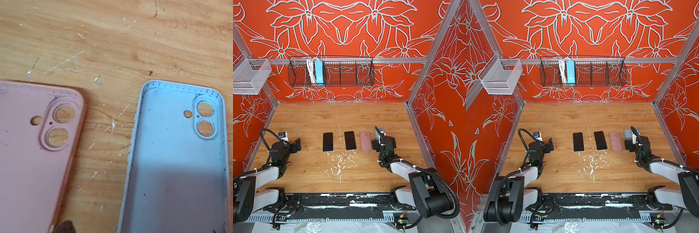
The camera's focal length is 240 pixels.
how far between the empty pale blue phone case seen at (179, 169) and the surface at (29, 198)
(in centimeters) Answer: 9.7 centimeters
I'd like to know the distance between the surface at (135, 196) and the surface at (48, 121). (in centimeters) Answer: 8.2 centimeters
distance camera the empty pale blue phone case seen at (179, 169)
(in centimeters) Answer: 17.6 centimeters
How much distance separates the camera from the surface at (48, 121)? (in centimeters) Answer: 19.9 centimeters
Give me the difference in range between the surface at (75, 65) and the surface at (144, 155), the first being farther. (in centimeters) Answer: 4.2 centimeters
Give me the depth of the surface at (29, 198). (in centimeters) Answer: 17.5 centimeters
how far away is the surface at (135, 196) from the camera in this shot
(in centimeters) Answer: 17.1 centimeters
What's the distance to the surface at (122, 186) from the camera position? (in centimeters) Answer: 17.7 centimeters
